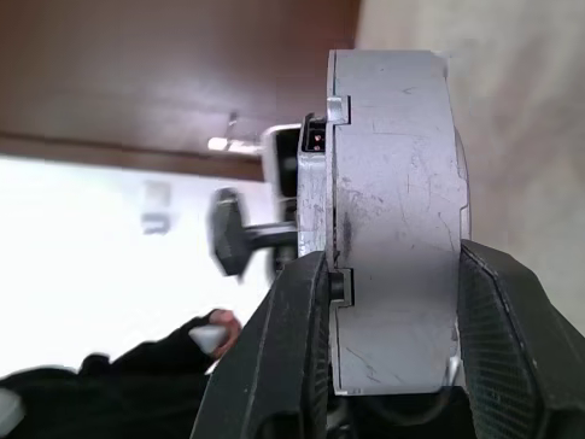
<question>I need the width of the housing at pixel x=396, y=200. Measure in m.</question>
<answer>About 0.029m.</answer>
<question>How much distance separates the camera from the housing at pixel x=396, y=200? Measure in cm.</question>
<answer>About 9.9cm.</answer>
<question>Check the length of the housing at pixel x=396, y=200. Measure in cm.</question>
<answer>About 8.5cm.</answer>
